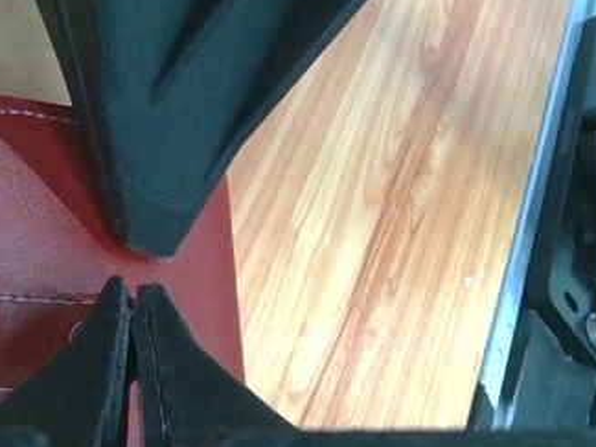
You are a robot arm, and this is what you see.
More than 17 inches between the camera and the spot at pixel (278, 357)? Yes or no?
No.
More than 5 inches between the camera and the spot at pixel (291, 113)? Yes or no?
Yes.
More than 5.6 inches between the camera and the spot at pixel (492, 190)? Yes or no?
Yes.
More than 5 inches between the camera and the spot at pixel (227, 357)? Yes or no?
Yes.
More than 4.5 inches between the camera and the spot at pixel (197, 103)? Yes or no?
Yes.
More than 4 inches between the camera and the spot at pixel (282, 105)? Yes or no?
Yes.
